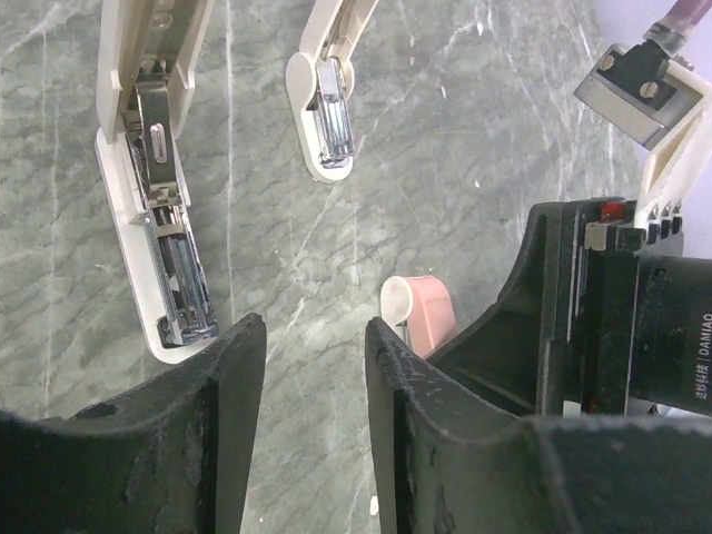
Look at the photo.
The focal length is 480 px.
How far are the pincers' tips from the white stapler at column 319, row 71? Tell me briefly.
roughly 15.1 centimeters
